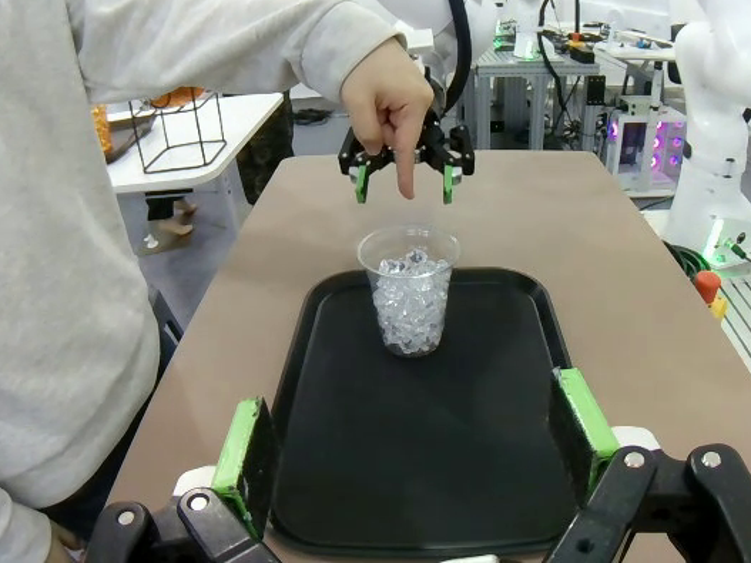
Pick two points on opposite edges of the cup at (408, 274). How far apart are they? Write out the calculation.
Real size ≈ 12.5 cm
Edge pixels: (408, 225), (408, 357)
Apparent size = 357 - 225 = 132 px
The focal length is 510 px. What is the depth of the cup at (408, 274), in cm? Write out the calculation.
Depth = focal length · real size / apparent size = 510 · 12.5 / 132 = 48.3 cm
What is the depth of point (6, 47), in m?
0.292
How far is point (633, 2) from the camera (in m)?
2.077
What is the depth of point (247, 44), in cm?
42.8
